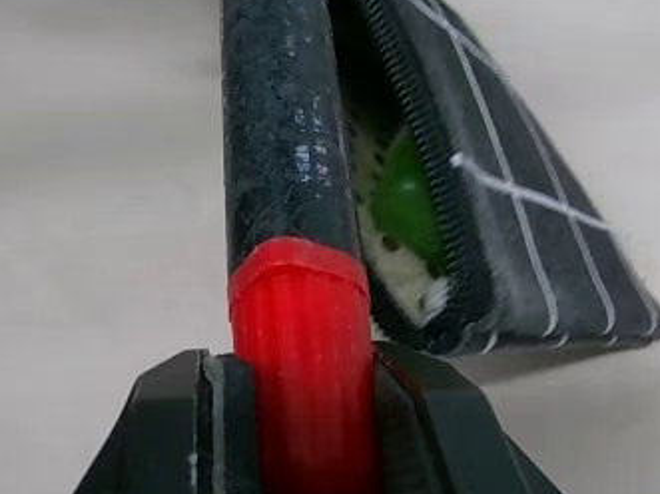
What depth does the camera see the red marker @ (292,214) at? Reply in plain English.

The depth of the red marker @ (292,214) is 10.0cm.

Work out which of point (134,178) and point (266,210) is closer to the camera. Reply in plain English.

Looking at point (134,178) and point (266,210), the camera sits closer to point (266,210).

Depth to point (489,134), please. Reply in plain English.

In camera coordinates, point (489,134) has a depth of 16.8cm.

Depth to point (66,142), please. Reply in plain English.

Looking through the camera, point (66,142) is about 23.0cm away.

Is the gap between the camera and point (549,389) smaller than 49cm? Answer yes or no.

yes

